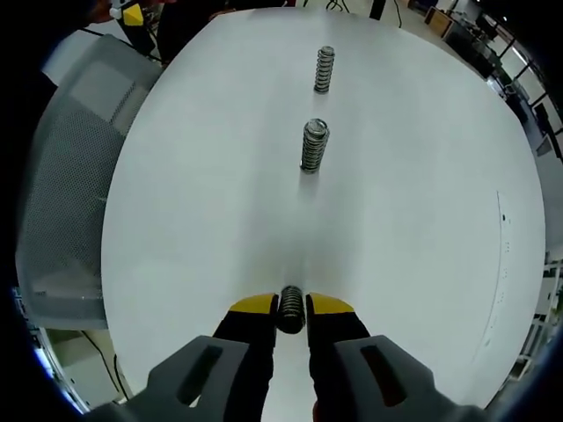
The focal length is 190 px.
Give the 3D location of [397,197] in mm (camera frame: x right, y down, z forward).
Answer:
(98, -16, 149)

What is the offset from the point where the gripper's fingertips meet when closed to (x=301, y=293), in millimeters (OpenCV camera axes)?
(5, -3, 6)

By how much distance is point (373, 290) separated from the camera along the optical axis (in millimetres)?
136

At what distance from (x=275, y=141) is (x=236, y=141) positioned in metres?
0.037

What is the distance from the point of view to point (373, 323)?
13.1cm

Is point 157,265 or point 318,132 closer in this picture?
point 318,132

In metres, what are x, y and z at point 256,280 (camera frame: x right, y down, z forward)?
(-0.026, 0.052, 0.140)

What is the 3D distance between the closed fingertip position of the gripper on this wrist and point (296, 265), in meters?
0.027

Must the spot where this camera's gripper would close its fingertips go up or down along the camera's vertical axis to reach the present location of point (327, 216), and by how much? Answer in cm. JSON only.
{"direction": "up", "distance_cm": 6.0}

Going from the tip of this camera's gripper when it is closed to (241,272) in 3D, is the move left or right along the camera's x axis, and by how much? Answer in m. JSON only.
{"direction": "left", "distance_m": 0.042}

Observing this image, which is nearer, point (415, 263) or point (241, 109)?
point (415, 263)

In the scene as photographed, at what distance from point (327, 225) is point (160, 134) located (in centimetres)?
20.9

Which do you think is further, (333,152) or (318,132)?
(333,152)

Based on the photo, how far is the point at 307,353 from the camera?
5.05 inches

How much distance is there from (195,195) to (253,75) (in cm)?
15.9

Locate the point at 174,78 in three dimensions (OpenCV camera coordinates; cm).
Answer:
(-17.3, -20.7, 18.5)

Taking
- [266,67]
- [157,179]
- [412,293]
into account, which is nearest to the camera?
[412,293]

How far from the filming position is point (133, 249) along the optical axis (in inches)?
5.70

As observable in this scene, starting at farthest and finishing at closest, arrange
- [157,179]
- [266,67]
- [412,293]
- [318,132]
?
[266,67]
[157,179]
[412,293]
[318,132]

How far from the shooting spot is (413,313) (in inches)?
5.14

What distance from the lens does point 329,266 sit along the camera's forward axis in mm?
141

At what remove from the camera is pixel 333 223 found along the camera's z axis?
5.75 inches

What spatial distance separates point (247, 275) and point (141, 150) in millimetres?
195

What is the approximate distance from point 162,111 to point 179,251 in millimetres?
183

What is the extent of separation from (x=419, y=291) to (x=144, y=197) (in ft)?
0.956

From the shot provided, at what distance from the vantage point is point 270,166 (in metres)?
0.155

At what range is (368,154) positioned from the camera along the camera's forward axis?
0.155 meters
